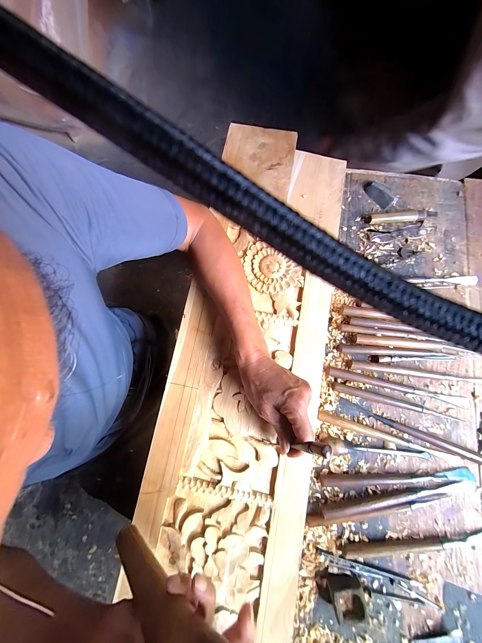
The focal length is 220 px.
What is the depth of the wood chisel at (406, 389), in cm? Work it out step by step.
Edge pixels: (326, 369), (468, 403)
True size parallel to the image plane ≈ 26.8 cm
Apparent size = √((468 - 326)² + (403 - 369)²) = 146 px
Depth = focal length · true size / apparent size = 220 · 26.8 / 146 = 40.4 cm
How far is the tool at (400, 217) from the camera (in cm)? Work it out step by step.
Edge pixels: (363, 220), (437, 214)
True size parallel to the image plane ≈ 16.1 cm
Apparent size = √((437 - 363)² + (220 - 214)²) = 74 px
Depth = focal length · true size / apparent size = 220 · 16.1 / 74 = 47.9 cm
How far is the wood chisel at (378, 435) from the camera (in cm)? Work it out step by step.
Edge pixels: (318, 414), (448, 459)
True size parallel to the image plane ≈ 24.4 cm
Apparent size = √((448 - 318)² + (459 - 414)²) = 138 px
Depth = focal length · true size / apparent size = 220 · 24.4 / 138 = 38.9 cm
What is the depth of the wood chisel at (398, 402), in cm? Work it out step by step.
Edge pixels: (332, 386), (463, 421)
True size parallel to the image plane ≈ 25.0 cm
Apparent size = √((463 - 332)² + (421 - 386)²) = 136 px
Depth = focal length · true size / apparent size = 220 · 25.0 / 136 = 40.4 cm
